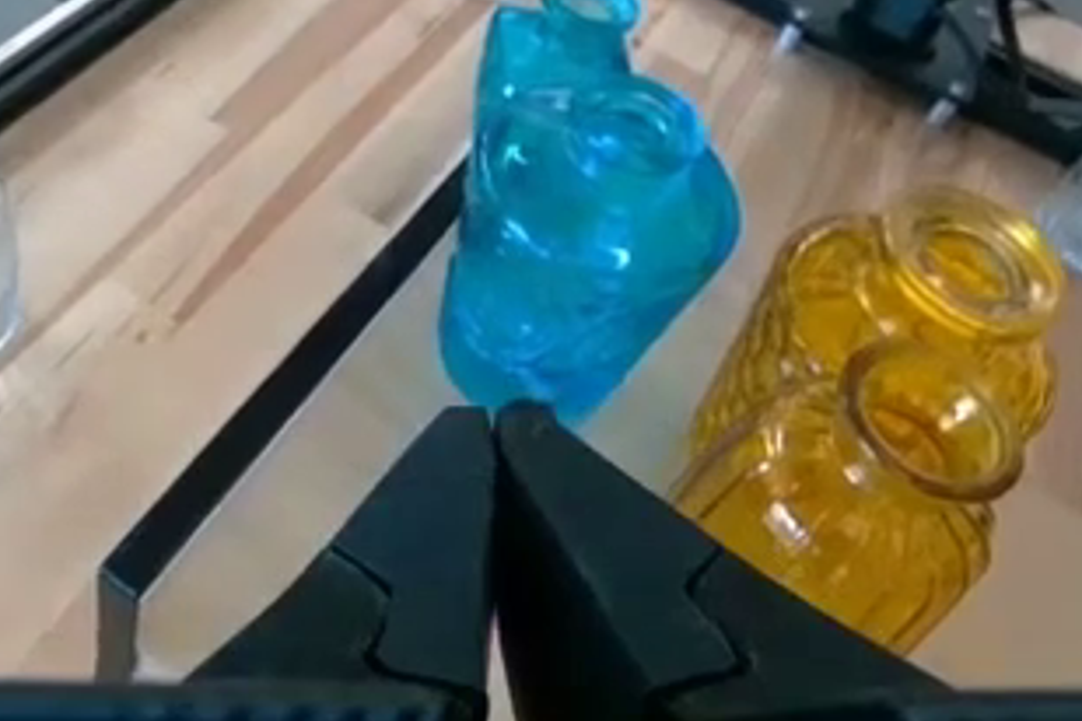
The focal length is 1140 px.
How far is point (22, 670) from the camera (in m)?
0.396
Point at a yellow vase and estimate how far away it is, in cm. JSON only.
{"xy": [852, 481], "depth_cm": 21.4}
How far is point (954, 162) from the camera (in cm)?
70.3
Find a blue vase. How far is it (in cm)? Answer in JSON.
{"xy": [604, 201], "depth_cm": 27.2}
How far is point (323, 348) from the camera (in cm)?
28.9
